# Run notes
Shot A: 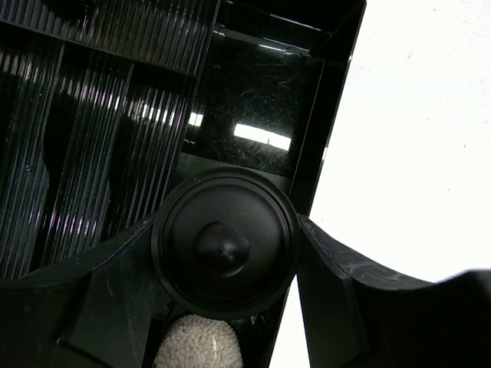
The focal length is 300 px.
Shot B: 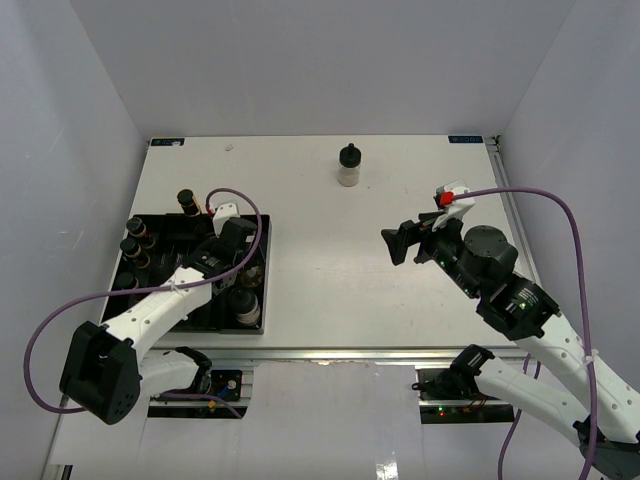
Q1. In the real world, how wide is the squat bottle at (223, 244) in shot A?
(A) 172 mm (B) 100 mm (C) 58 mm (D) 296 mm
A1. C

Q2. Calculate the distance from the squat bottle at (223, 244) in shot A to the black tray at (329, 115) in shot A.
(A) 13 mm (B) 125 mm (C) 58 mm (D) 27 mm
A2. B

